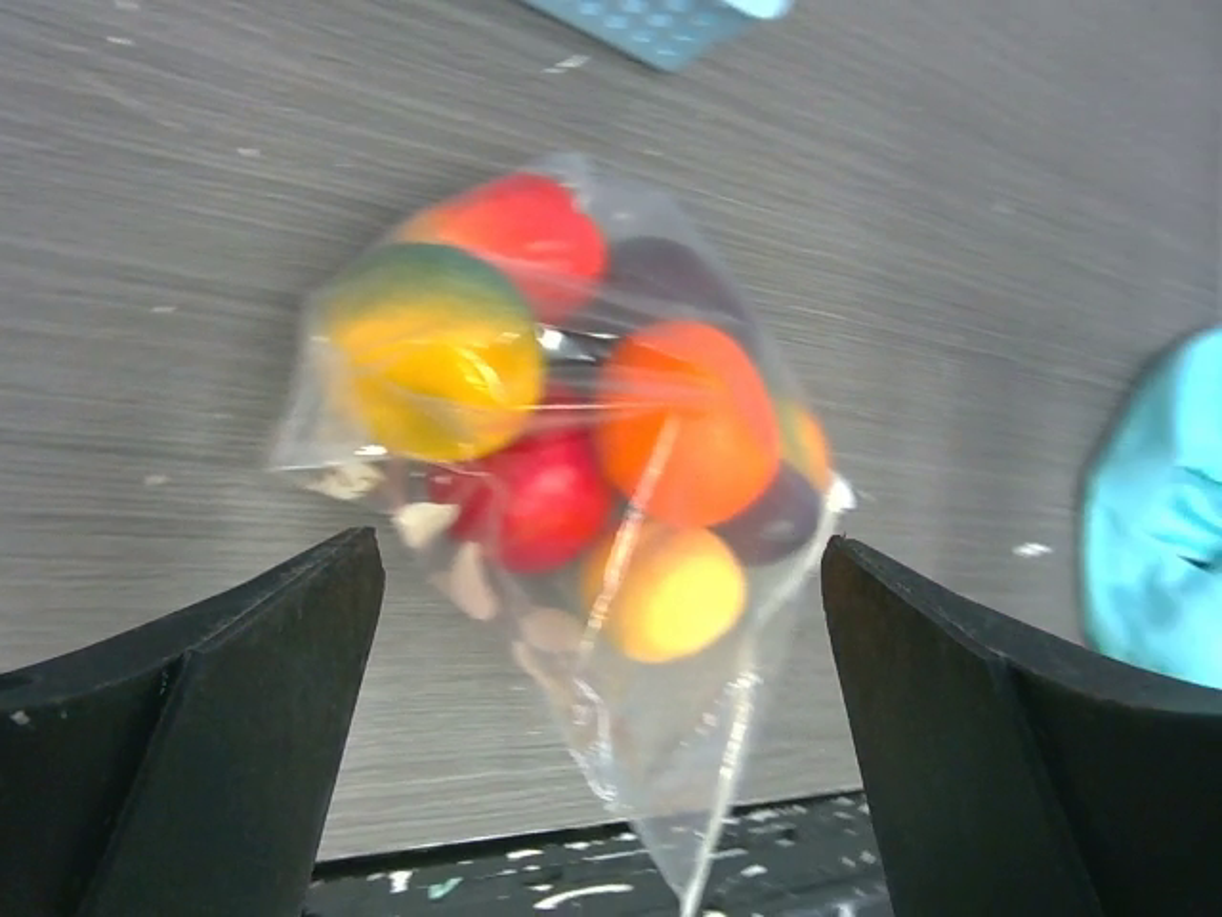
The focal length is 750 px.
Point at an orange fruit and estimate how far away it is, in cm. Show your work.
Pixel: (673, 597)
Edge pixels: (604, 627), (725, 547)
Apparent size = sqrt((725 - 604)^2 + (627 - 547)^2) = 145 px
Actual size ≈ 5.6 cm
Depth = focal length * actual size / apparent size = 750 * 5.6 / 145 = 29.0 cm
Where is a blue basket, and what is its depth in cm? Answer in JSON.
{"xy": [663, 33], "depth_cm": 36.0}
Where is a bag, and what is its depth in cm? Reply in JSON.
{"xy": [541, 377], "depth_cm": 25.3}
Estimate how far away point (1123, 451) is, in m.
0.569
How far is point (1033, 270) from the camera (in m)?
0.544
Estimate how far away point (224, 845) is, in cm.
8.9
